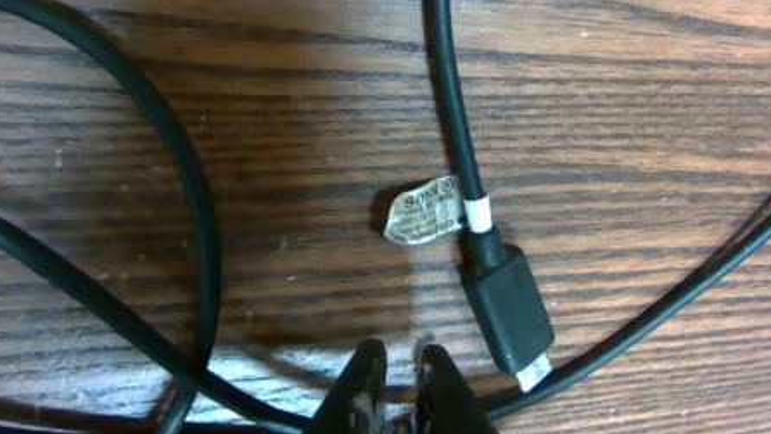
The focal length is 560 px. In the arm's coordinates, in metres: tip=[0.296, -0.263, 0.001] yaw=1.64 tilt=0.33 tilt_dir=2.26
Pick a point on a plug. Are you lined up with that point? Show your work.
Plug: pixel (498, 280)
Going straight down, the gripper lands at: (390, 340)
Offset right in the image ≈ 0.017 m
Offset up in the image ≈ 0.014 m
Image right, in the arm's axes = (cos(yaw), sin(yaw)) = (cos(1.64), sin(1.64)) = (-0.069, 0.998)
Image up, in the arm's axes = (-sin(yaw), cos(yaw)) = (-0.998, -0.069)
Move = offset right * image right + offset up * image up = 0.017 * (-0.069, 0.998) + 0.014 * (-0.998, -0.069) = (-0.015, 0.016) m
Goal = tip + move = (0.296, -0.263) + (-0.015, 0.016) = (0.281, -0.247) m
Distance to move = sqrt((-0.015)^2 + 0.016^2) = 0.022 m
Lined up (within 0.02 m)? 0.022 >= 0.02, so no
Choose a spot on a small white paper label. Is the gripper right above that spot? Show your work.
Small white paper label: pixel (426, 213)
Going straight down, the gripper lands at: (390, 340)
Offset right in the image ≈ 0.005 m
Offset up in the image ≈ 0.026 m
Image right, in the arm's axes = (cos(yaw), sin(yaw)) = (cos(1.64), sin(1.64)) = (-0.069, 0.998)
Image up, in the arm's axes = (-sin(yaw), cos(yaw)) = (-0.998, -0.069)
Move = offset right * image right + offset up * image up = 0.005 * (-0.069, 0.998) + 0.026 * (-0.998, -0.069) = (-0.026, 0.003) m
Goal = tip + move = (0.296, -0.263) + (-0.026, 0.003) = (0.270, -0.260) m
Distance to move = sqrt((-0.026)^2 + 0.003^2) = 0.026 m
Lined up (within 0.02 m)? 0.026 >= 0.02, so no
